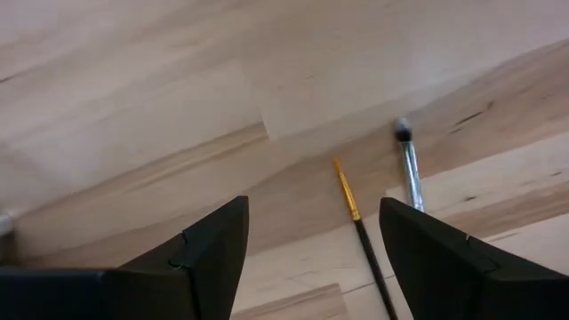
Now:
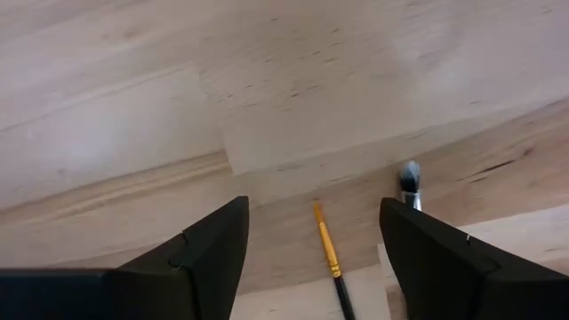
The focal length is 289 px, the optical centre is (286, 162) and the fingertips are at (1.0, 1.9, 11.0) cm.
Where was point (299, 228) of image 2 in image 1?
[323, 181]
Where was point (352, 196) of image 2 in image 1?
[363, 149]
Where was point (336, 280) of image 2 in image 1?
[357, 223]
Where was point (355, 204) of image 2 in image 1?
[365, 155]
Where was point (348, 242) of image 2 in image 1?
[364, 189]
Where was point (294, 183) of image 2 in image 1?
[317, 143]
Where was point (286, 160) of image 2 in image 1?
[309, 125]
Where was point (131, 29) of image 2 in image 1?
[192, 40]
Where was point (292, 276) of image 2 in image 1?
[320, 224]
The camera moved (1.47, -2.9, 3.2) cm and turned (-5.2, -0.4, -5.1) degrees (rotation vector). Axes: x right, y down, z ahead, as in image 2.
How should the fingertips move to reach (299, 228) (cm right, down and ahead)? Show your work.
Match in image 1: (323, 181)
Lens distortion: small
Corrected for the turn = (323, 181) rotated by (5.2, 0.4, 5.1) degrees = (324, 158)
Disparity in y = 158 - 228 = -70 px
Pixels from centre = 158 - 162 = -4 px
Depth = (focal length × move down - pixels from centre × move ahead) / disparity = (289 × (-2.9) - (-4) × 3.2) / (-70) = (-838.1 - (-12.8)) / (-70) = -825.3 / (-70) = 11.8 cm
Right of the camera = (x - centre x) × depth / focal length = (299 - 286) × 11.8 / 289 = 0.5 cm
Down from the camera = (y - centre y) × depth / focal length = (228 - 162) × 11.8 / 289 = 2.7 cm
From the fingertips = (right, down, depth) - fingertips = (0.5, 2.7, 11.8) - (1.0, 1.9, 11.0) = (-0.5, 0.8, 0.8) cm
If I closed now, would that point be between the fingertips? maybe
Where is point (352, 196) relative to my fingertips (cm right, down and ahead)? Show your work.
Match in image 1: (363, 149)
Lens distortion: small
Corrected for the turn = (363, 149) rotated by (5.2, 0.4, 5.1) degrees = (368, 130)
Disparity in y = 130 - 196 = -66 px
Pixels from centre = 130 - 162 = -32 px
Depth = (focal length × move down - pixels from centre × move ahead) / disparity = (289 × (-2.9) - (-32) × 3.2) / (-66) = (-838.1 - (-102.4)) / (-66) = -735.7 / (-66) = 11.1 cm
Right of the camera = (x - centre x) × depth / focal length = (352 - 286) × 11.1 / 289 = 2.5 cm
Down from the camera = (y - centre y) × depth / focal length = (196 - 162) × 11.1 / 289 = 1.3 cm
From the fingertips = (right, down, depth) - fingertips = (2.5, 1.3, 11.1) - (1.0, 1.9, 11.0) = (1.5, -0.6, 0.1) cm
If I closed now, would that point be between the fingertips? yes
